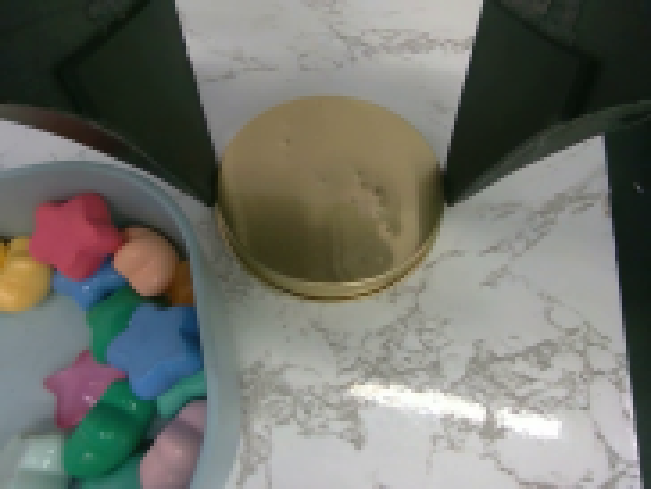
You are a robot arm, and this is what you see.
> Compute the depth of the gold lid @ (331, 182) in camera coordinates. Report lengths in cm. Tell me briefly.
Depth: 13.8cm.
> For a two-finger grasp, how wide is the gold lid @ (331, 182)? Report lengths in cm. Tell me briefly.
I'd estimate 7.9cm.
